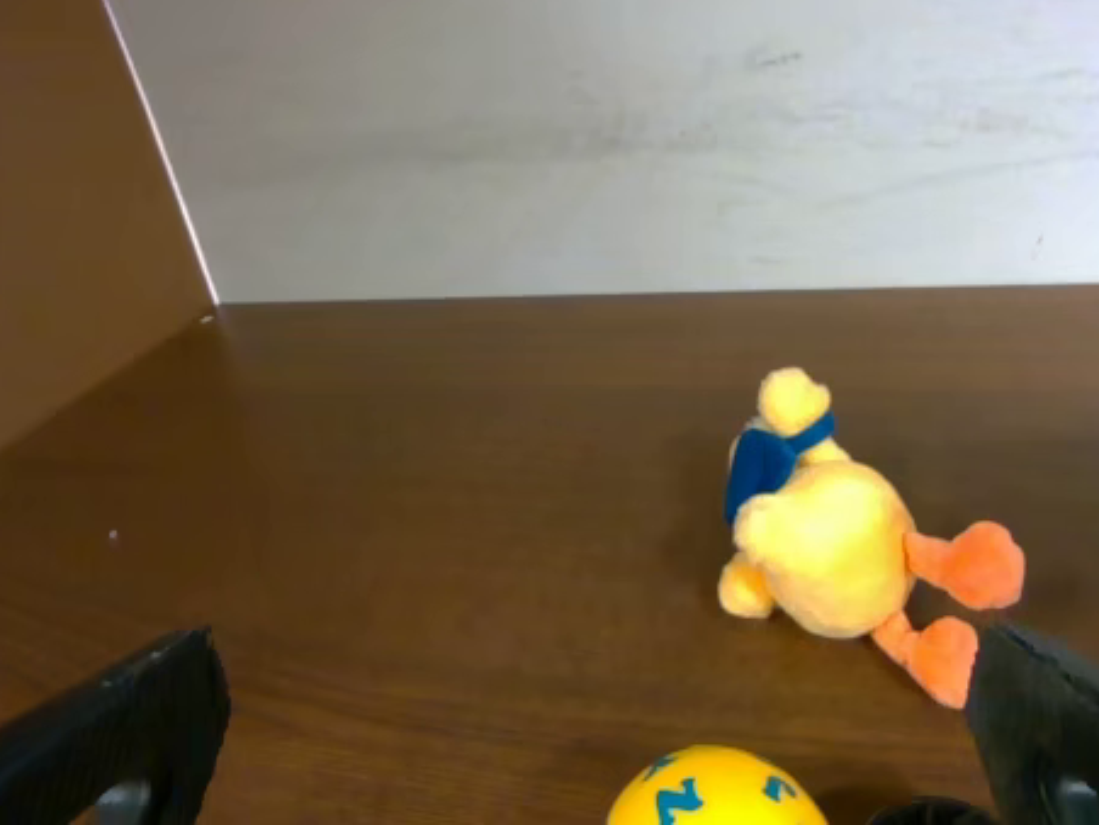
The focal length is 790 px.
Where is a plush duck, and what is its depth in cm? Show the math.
Position in the image: (830, 560)
Opposite edges: (731, 475), (1009, 603)
Apparent size = sqrt((1009 - 731)**2 + (603 - 475)**2) = 306 px
True size ~ 12.0 cm
Depth = focal length * true size / apparent size = 790 * 12.0 / 306 = 31.0 cm
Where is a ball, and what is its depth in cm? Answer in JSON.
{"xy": [711, 787], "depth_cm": 19.9}
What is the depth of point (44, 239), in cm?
58.1
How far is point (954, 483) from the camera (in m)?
0.391
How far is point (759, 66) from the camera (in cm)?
54.4
